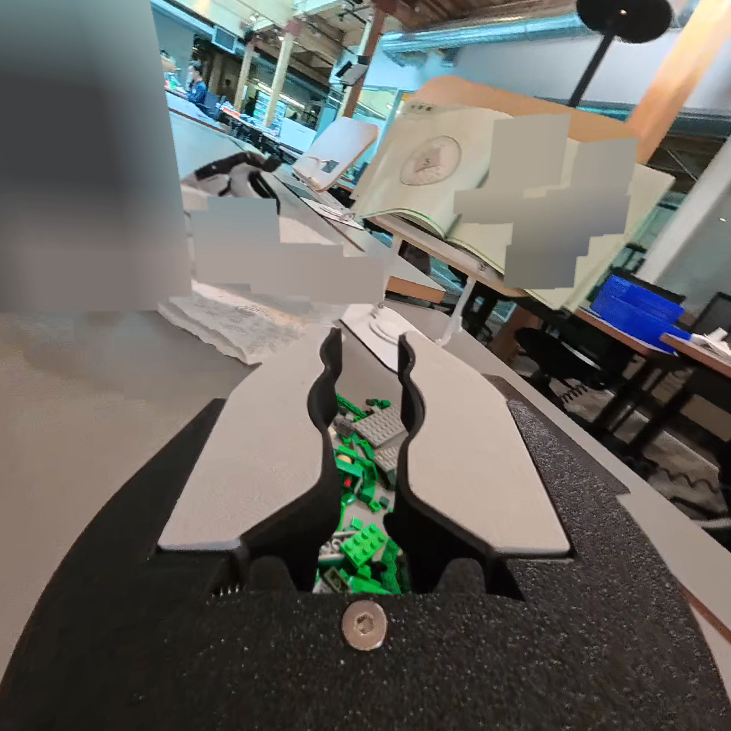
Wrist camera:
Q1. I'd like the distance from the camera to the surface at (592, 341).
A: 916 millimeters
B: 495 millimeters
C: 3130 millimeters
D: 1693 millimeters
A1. D: 1693 millimeters

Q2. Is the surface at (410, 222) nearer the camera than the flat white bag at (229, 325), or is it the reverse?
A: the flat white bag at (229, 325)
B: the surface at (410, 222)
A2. A: the flat white bag at (229, 325)

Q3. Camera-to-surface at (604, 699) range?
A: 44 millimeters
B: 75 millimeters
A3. A: 44 millimeters

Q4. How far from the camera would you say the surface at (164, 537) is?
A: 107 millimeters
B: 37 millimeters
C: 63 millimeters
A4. C: 63 millimeters

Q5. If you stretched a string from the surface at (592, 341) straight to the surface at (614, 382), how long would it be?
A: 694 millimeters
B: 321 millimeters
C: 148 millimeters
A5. A: 694 millimeters

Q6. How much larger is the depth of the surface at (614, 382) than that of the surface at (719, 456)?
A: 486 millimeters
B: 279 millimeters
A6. A: 486 millimeters

